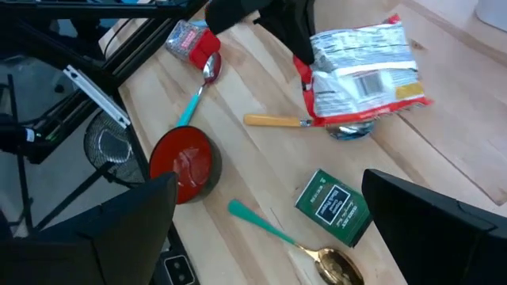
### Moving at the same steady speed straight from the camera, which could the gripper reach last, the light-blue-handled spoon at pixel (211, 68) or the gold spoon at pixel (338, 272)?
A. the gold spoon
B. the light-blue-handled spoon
B.

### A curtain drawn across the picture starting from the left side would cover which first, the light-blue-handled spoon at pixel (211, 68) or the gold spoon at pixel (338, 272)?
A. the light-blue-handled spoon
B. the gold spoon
A.

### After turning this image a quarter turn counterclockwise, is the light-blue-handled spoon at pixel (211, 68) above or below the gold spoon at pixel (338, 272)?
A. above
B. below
B.

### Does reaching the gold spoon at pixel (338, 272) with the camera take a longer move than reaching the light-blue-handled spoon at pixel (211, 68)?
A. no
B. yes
A.

